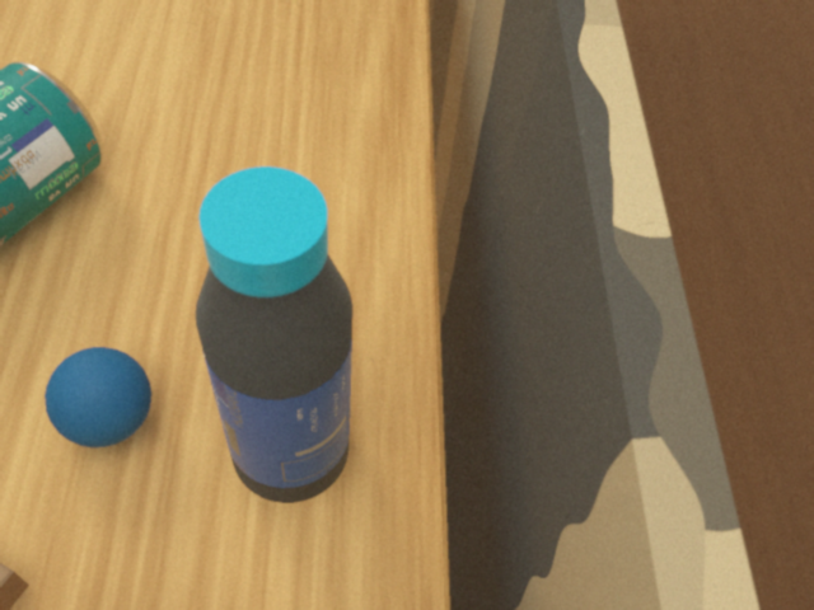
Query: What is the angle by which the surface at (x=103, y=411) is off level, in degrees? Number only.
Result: 48
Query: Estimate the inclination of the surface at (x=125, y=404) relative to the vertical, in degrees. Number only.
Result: 33
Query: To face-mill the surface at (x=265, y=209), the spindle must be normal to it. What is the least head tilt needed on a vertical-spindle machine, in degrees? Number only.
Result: 0
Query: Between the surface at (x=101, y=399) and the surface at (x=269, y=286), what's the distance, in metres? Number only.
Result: 0.11
